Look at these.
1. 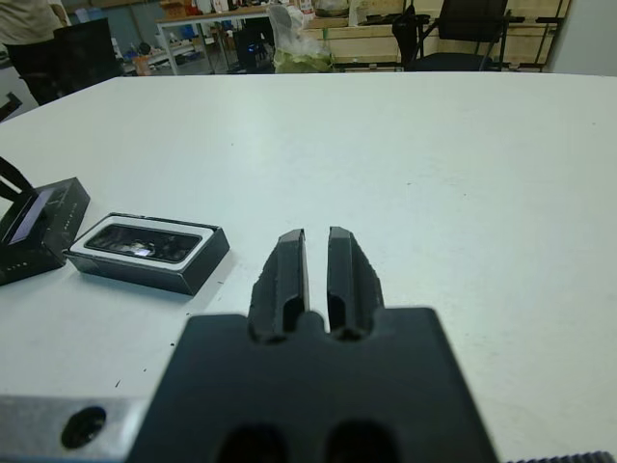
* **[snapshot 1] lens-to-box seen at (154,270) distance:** 18.1 centimetres
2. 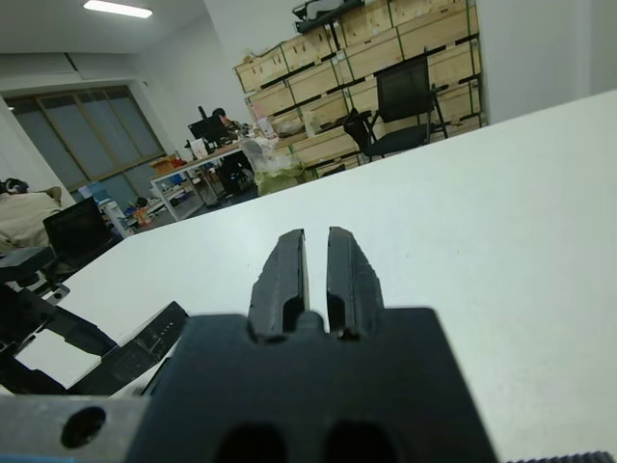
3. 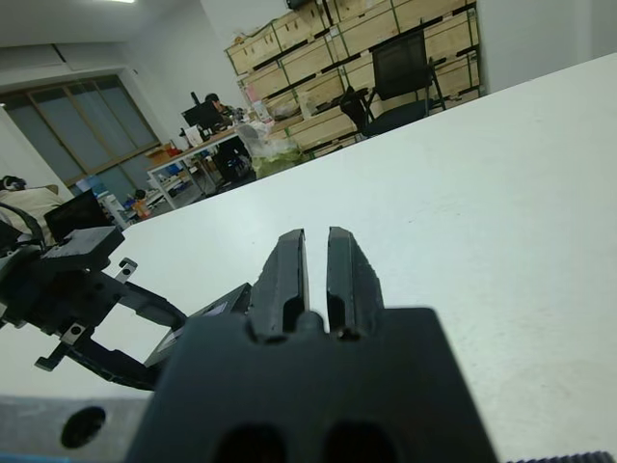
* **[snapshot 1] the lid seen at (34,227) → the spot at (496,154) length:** 42.3 centimetres
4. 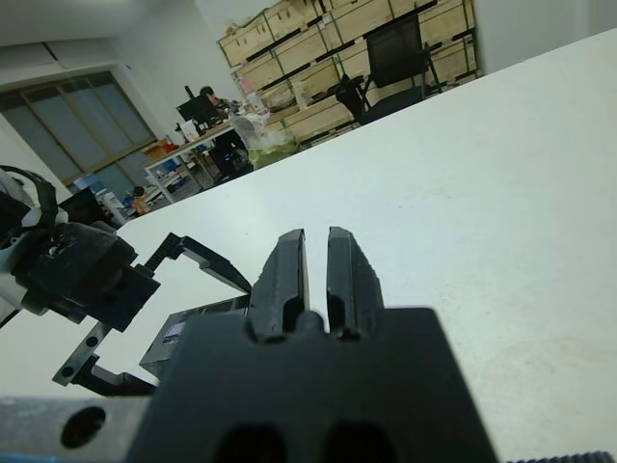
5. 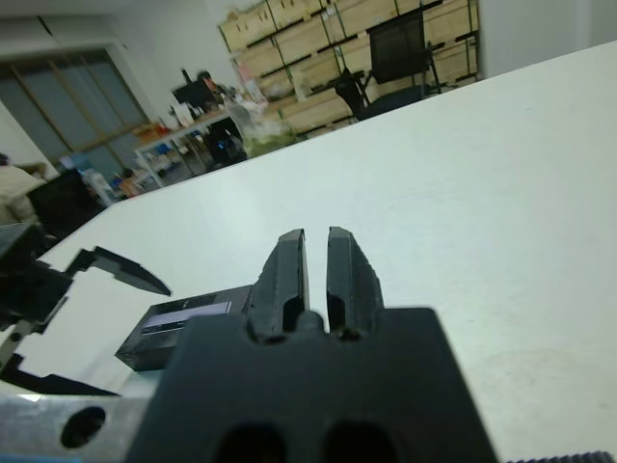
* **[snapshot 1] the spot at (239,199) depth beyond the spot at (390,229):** 5.0 centimetres
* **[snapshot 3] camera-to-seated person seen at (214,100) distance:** 362.4 centimetres
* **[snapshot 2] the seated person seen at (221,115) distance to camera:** 366.7 centimetres
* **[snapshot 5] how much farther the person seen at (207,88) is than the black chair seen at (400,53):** 139.4 centimetres
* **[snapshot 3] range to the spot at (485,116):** 48.2 centimetres
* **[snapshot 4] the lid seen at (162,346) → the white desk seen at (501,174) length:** 35.3 centimetres
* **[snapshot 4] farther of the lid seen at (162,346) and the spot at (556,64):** the spot at (556,64)
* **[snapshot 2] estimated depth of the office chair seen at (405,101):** 217.4 centimetres
